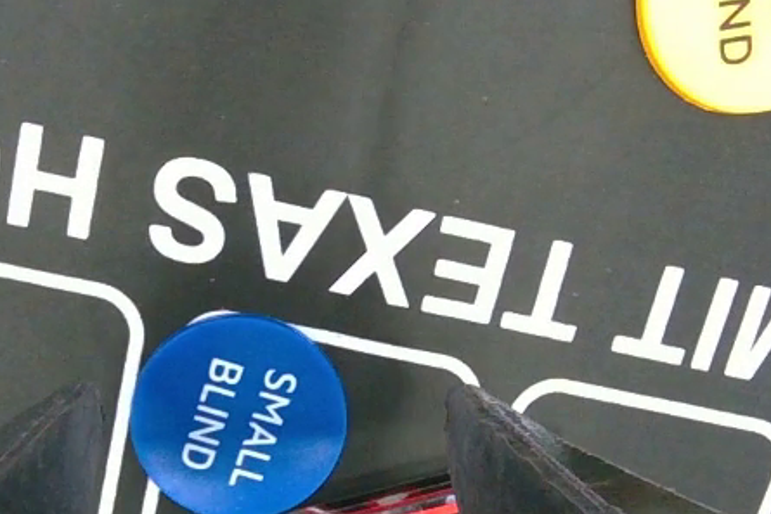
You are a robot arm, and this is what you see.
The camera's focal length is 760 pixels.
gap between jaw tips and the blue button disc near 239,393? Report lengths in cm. 2.2 cm
